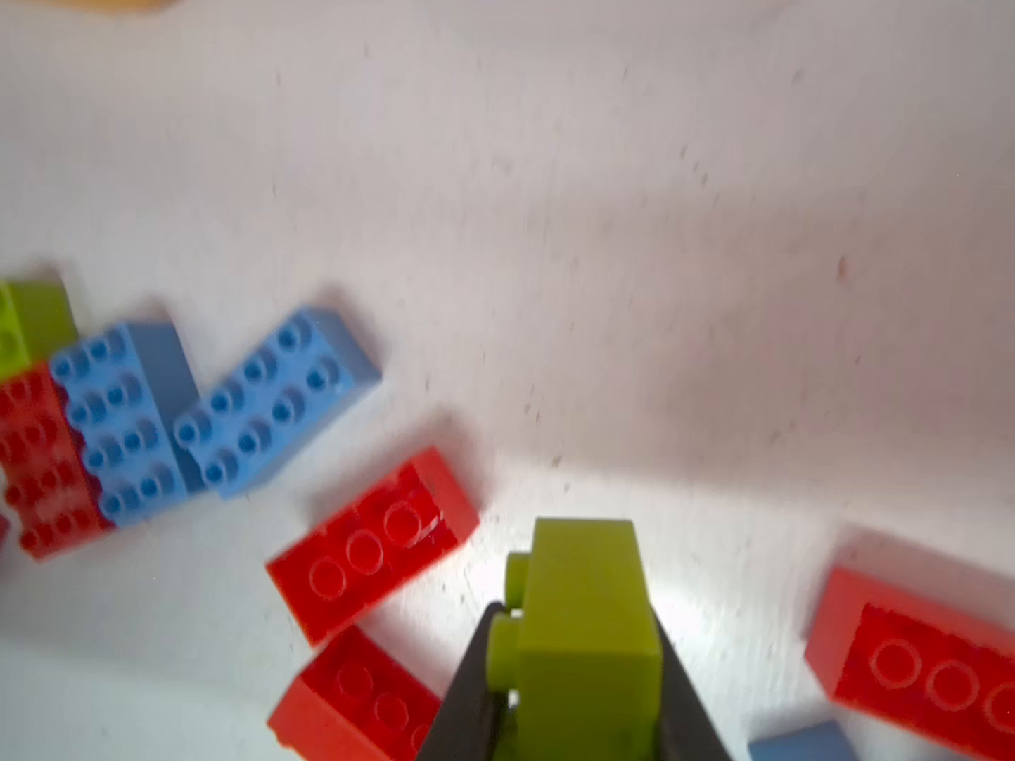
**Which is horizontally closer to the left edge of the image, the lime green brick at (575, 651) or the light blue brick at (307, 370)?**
The light blue brick

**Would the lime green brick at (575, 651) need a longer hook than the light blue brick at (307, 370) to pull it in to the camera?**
No

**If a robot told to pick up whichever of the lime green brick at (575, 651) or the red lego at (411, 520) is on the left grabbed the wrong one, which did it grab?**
The lime green brick

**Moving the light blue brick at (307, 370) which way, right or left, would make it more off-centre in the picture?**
Left

